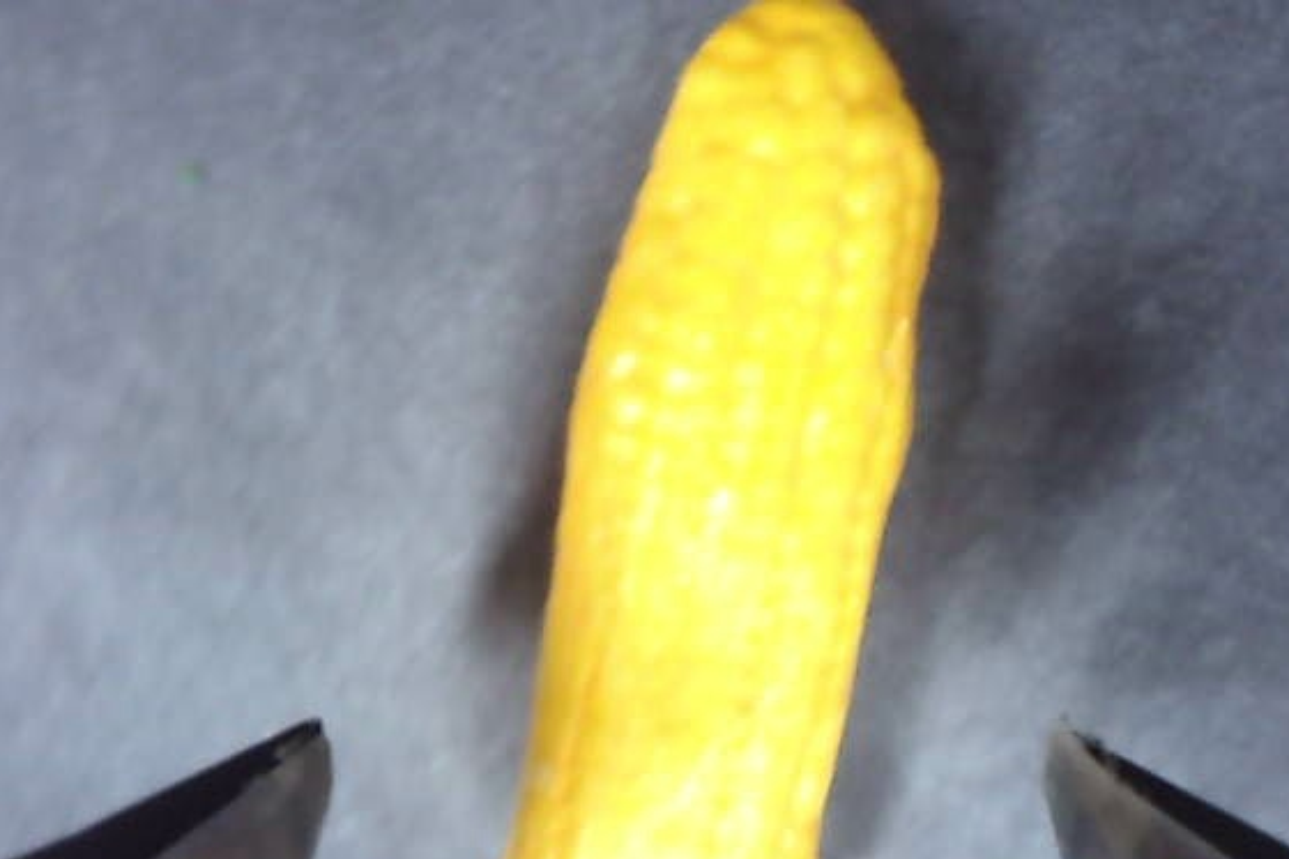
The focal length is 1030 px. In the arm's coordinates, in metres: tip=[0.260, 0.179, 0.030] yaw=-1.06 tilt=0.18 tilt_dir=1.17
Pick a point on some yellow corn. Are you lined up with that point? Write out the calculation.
Yellow corn: pixel (740, 427)
Spot straight below the gripper: (707, 750)
Error right in the image ≈ 0.005 m
Error up in the image ≈ 0.043 m
Image right, in the arm's axes = (cos(yaw), sin(yaw)) = (cos(-1.06), sin(-1.06)) = (0.489, -0.872)
Image up, in the arm's axes = (-sin(yaw), cos(yaw)) = (0.872, 0.489)
Move = error right * image right + error up * image up = 0.005 * (0.489, -0.872) + 0.043 * (0.872, 0.489) = (0.040, 0.017) m
Target = tip + move = (0.260, 0.179) + (0.040, 0.017) = (0.300, 0.196) m
Distance to move = sqrt(0.040^2 + 0.017^2) = 0.043 m
Lined up (within 0.02 m)? 0.043 >= 0.02, so no
